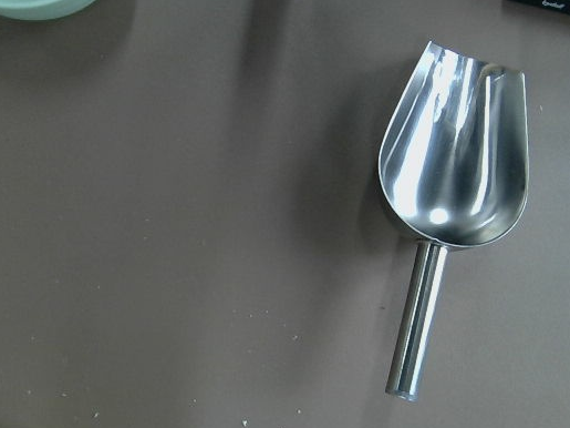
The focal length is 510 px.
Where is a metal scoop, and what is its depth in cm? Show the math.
Pixel: (454, 170)
Edges: (393, 221), (518, 221)
Apparent size = 518 - 393 = 125 px
Real size ≈ 7.8 cm
Distance = focal length · real size / apparent size = 510 · 7.8 / 125 = 31.8 cm
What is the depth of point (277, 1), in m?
0.356
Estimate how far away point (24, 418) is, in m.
0.331
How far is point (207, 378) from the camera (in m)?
0.341
